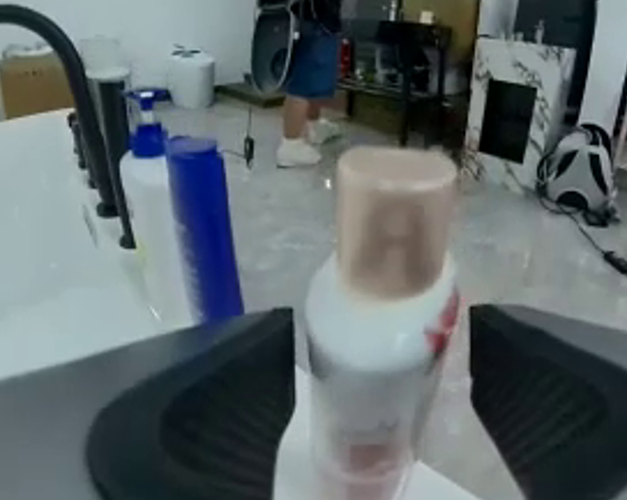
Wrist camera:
Prompt: From where the camera stands, is the point at (565, 192) or the point at (291, 139) closer?
1: the point at (291, 139)
2: the point at (565, 192)
Response: 2

Prompt: From where the camera stands, is the point at (206, 12) or the point at (623, 157) closer?
1: the point at (623, 157)
2: the point at (206, 12)
Response: 1

Prompt: From where the camera stands, is the point at (190, 100) or the point at (250, 263) closer?
1: the point at (190, 100)
2: the point at (250, 263)
Response: 2

Prompt: From where this photo was taken, how far away is the point at (296, 263)?
1: 0.76 m
2: 1.31 m
Response: 2

